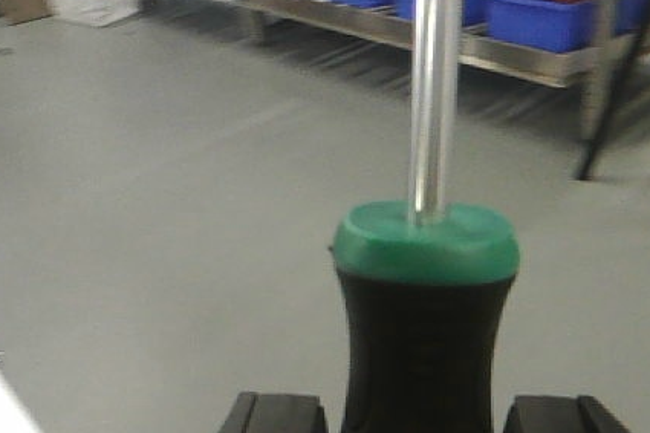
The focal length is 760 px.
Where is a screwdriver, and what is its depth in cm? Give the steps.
Pixel: (425, 265)
Opposite edges: (338, 272), (514, 275)
Span in pixels = sqrt((514 - 338)^2 + (275 - 272)^2) = 176 px
Physical span ≈ 2.2 cm
Depth = focal length * physical span / span in pixels = 760 * 2.2 / 176 = 9.5 cm
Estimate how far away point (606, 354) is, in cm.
174.8
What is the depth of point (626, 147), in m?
2.572
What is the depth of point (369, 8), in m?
2.976
